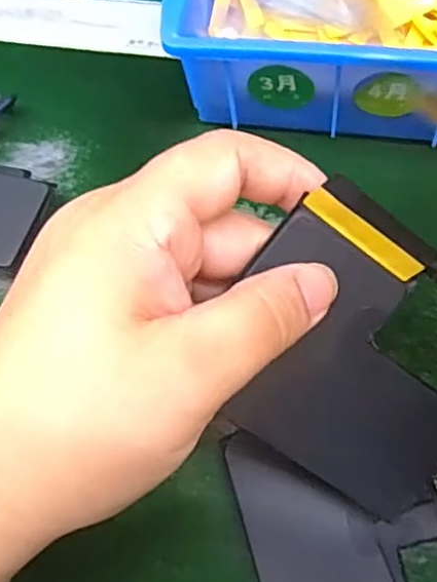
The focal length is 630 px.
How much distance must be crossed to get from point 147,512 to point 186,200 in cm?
13.5

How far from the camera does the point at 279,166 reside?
165 millimetres

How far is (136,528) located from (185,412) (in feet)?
0.38

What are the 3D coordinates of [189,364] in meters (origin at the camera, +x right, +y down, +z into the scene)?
(-0.006, 0.015, 0.139)

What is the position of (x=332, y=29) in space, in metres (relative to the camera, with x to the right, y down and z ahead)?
(0.052, -0.119, 0.271)

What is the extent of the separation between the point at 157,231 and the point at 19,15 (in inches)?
10.15

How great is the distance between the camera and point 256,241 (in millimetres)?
174

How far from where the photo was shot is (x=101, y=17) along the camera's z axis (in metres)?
0.35

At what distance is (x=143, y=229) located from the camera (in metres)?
0.14

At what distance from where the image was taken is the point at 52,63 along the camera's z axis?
0.34 meters

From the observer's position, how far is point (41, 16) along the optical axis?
34.2 cm

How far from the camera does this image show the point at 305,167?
0.17m

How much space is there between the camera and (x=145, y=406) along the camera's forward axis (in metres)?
0.13

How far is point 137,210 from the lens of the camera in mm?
144

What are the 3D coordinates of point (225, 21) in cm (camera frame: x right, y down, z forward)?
(0.4, -13.2, 29.3)
